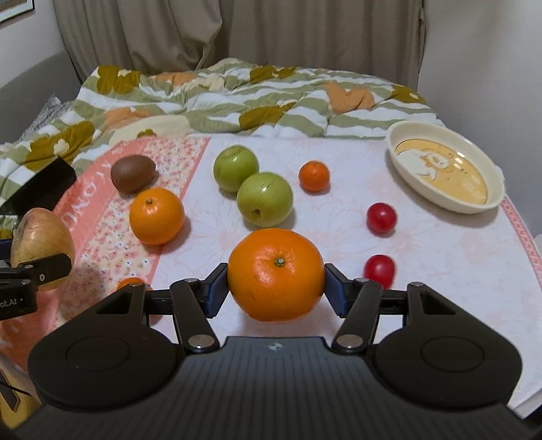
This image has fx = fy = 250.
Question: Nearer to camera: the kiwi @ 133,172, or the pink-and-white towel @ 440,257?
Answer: the pink-and-white towel

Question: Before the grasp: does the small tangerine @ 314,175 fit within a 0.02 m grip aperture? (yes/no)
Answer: no

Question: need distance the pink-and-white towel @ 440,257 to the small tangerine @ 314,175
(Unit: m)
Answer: roughly 0.165 m

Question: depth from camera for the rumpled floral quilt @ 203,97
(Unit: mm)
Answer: roughly 854 mm

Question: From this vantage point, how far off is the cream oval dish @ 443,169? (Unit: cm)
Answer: roughly 31.0 cm

